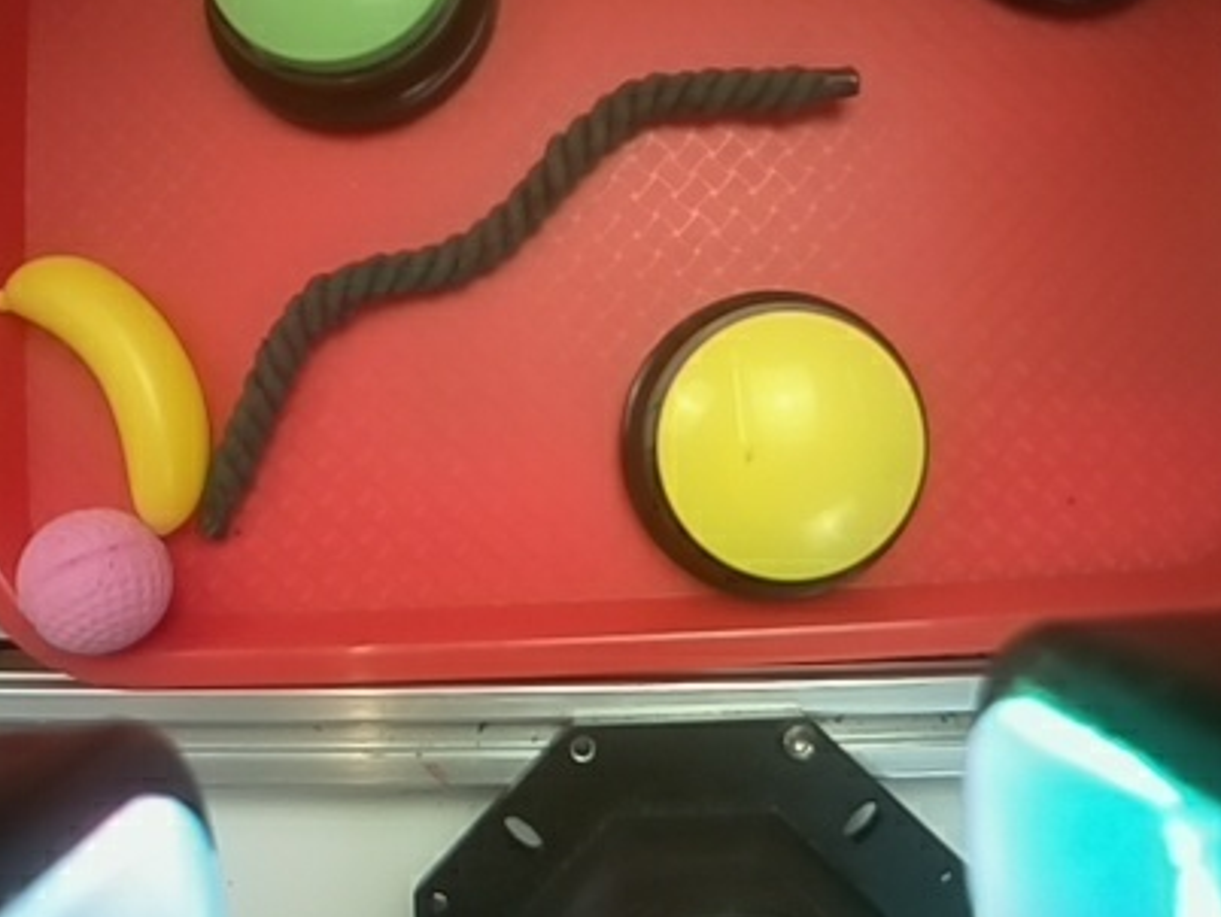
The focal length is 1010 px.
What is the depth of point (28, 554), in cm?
26.6
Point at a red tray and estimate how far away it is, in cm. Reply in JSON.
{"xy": [1140, 296], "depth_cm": 30.2}
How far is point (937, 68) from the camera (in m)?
0.31
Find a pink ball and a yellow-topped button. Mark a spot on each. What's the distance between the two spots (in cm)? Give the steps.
Pink ball: pixel (95, 584), depth ≈ 26.3 cm
Yellow-topped button: pixel (782, 444), depth ≈ 25.8 cm
Difference across the image ≈ 18.5 cm
Depth difference = 26.3 - 25.8 = 0.5 cm
Straight-line distance = √(difference across the image² + depth difference²) = √(18.5² + 0.5²) = 18.5 cm
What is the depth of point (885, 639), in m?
0.28
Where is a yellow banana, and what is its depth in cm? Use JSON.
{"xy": [126, 381], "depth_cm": 27.3}
